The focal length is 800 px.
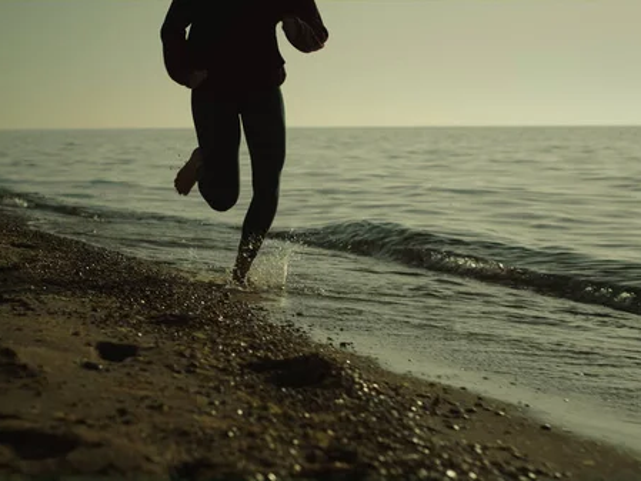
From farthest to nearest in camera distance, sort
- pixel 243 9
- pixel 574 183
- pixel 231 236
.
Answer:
1. pixel 574 183
2. pixel 231 236
3. pixel 243 9

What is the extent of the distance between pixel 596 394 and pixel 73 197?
1260 centimetres

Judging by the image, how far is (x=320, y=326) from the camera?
169 inches

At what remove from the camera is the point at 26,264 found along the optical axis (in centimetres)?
486

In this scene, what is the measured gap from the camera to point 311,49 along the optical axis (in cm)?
462

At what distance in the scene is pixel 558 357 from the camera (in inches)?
160

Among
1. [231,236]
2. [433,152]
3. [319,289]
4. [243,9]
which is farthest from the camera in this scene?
[433,152]

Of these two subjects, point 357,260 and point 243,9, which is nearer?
point 243,9

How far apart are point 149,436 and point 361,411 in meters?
0.73

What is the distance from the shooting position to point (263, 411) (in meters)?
2.34

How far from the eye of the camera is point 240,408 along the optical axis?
2335 millimetres

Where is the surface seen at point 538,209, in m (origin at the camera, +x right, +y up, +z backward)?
(3.51, 0.51, -12.95)

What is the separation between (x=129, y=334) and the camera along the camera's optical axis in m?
3.09

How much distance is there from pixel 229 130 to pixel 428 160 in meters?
26.9

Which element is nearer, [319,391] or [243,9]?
[319,391]

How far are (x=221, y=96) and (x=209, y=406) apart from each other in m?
2.66

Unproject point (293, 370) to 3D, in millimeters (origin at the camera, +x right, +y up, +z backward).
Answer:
(-96, -459, -2823)

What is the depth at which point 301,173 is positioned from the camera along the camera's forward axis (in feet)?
73.4

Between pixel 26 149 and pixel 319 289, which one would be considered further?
pixel 26 149

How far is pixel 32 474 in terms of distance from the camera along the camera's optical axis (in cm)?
176

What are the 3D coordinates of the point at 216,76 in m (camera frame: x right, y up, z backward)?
(-0.60, 0.95, -4.60)

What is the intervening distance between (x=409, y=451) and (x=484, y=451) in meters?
0.27

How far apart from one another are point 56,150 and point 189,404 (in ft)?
141
